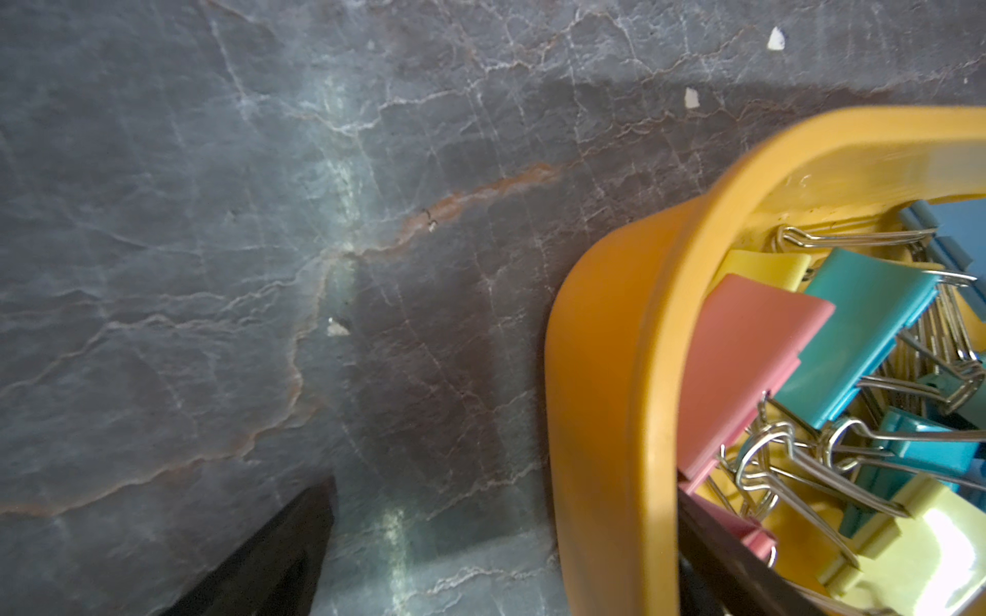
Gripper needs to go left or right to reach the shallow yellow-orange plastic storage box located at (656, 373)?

right

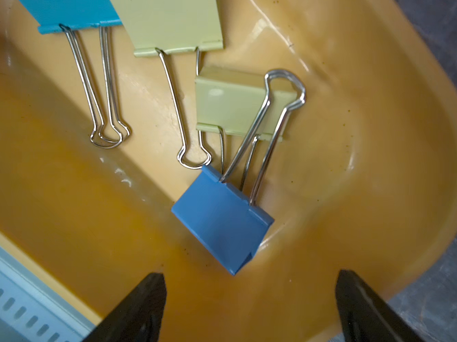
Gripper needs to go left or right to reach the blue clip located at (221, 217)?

left

